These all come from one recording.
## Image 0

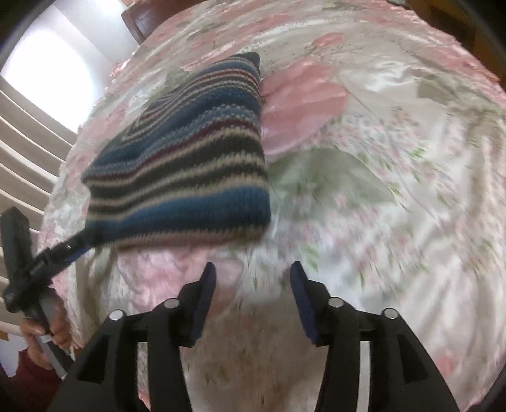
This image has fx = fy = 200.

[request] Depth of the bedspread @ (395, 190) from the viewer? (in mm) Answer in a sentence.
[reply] The distance from the camera to the bedspread @ (395, 190) comes out to 110 millimeters.
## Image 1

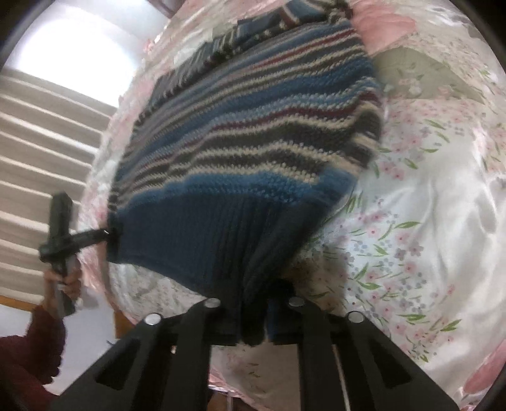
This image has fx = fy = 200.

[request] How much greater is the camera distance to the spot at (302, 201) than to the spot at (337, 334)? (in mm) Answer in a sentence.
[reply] In this image, the spot at (302, 201) is behind the spot at (337, 334) by roughly 48 millimeters.
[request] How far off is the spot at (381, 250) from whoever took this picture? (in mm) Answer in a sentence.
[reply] The spot at (381, 250) is at a depth of 83 millimeters.
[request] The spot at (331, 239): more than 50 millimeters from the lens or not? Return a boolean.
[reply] true
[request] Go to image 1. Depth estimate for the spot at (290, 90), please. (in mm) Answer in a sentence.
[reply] The distance between the lens and the spot at (290, 90) is 142 millimeters.
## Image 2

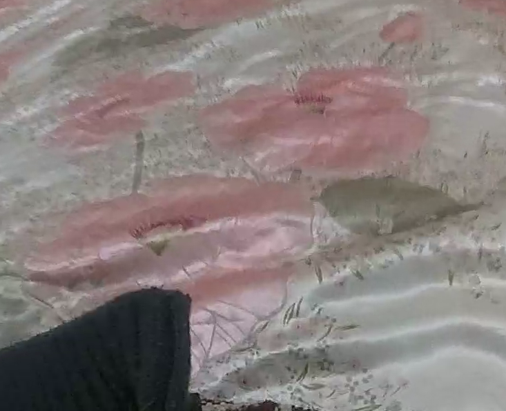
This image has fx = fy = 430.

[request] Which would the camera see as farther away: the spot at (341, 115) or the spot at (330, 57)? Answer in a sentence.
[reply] Between the spot at (330, 57) and the spot at (341, 115), the one that lies farther from the camera is the spot at (330, 57).
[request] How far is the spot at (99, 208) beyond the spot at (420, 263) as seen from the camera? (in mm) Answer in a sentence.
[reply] The depth gap between the spot at (420, 263) and the farther spot at (99, 208) is 96 millimeters.
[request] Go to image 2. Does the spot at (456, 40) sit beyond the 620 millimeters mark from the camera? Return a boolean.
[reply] false
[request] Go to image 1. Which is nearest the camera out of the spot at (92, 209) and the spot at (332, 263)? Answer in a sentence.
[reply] The nearer to the camera, of the spot at (92, 209) and the spot at (332, 263), is the spot at (332, 263).
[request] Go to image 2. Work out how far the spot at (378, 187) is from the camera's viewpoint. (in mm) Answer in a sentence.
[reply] The distance from the camera to the spot at (378, 187) is 317 millimeters.
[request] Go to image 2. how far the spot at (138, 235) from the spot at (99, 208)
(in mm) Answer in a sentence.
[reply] The distance of the spot at (138, 235) from the spot at (99, 208) is about 61 millimeters.
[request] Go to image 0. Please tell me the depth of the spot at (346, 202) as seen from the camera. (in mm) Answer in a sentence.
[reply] The distance from the camera to the spot at (346, 202) comes out to 121 millimeters.
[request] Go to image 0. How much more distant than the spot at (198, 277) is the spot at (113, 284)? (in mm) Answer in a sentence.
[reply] The spot at (113, 284) is more remote from the camera than the spot at (198, 277) by 43 millimeters.
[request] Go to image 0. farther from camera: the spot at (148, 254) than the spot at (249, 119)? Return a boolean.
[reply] true
